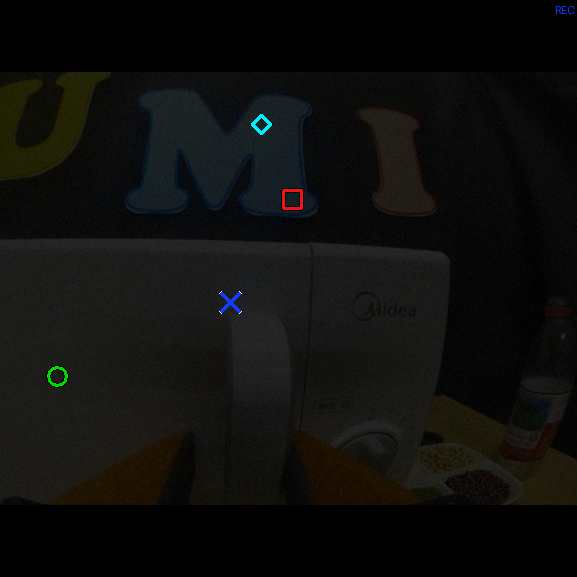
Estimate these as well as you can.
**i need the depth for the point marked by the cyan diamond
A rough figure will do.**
The depth is 609mm.

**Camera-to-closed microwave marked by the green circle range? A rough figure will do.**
The camera is 112mm from the closed microwave marked by the green circle.

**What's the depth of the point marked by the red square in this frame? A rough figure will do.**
About 614mm.

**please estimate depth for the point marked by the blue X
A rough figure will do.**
About 126mm.

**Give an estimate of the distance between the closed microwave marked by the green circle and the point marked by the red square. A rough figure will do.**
I'd say 561mm.

